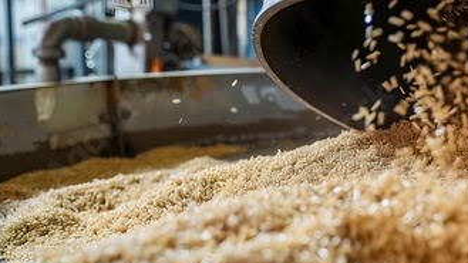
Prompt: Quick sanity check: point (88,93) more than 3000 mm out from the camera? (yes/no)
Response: No.

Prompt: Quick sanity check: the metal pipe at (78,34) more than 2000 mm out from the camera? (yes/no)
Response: Yes.

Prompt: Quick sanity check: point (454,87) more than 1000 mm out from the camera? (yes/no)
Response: Yes.

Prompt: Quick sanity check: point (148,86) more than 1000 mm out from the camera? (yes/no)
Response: Yes.

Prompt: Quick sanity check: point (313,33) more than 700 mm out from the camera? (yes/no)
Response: Yes.

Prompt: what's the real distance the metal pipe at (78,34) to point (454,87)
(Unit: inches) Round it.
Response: ~43 in.

